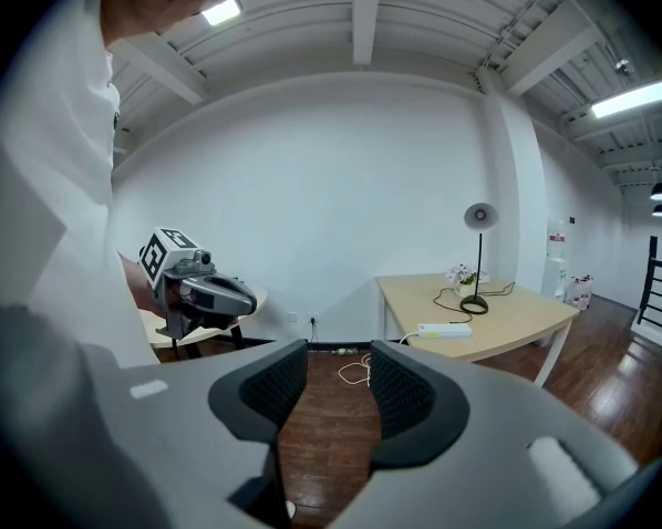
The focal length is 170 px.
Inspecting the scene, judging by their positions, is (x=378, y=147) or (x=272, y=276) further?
(x=272, y=276)

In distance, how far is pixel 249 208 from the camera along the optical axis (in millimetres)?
1395

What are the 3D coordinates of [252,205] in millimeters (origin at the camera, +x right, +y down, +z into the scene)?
(-706, -530, 1387)

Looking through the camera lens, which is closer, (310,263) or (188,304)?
(188,304)

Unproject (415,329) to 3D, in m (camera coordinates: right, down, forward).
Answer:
(0.327, 0.254, 0.583)

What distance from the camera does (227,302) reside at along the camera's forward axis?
192mm

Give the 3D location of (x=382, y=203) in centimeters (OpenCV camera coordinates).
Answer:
(41.4, -49.7, 126.2)

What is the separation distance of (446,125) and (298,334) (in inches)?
95.52

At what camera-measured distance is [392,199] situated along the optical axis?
4.089 ft

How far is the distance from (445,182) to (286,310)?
183.9 cm

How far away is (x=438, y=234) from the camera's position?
124.5 cm

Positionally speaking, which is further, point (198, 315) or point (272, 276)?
point (272, 276)

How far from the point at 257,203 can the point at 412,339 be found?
1510 mm

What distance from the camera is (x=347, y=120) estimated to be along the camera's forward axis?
1.154 metres

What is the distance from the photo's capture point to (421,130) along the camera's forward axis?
108.6 cm

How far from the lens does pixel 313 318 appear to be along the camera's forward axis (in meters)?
1.518

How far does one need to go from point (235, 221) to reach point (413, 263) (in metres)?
1.652

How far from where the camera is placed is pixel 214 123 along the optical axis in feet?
4.152

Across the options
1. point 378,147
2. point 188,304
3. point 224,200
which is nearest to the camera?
point 188,304

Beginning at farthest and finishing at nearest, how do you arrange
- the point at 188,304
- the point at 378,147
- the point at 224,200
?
1. the point at 224,200
2. the point at 378,147
3. the point at 188,304

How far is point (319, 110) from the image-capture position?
1.159 meters

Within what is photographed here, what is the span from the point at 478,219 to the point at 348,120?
1301 millimetres

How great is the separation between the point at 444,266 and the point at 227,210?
2058 millimetres
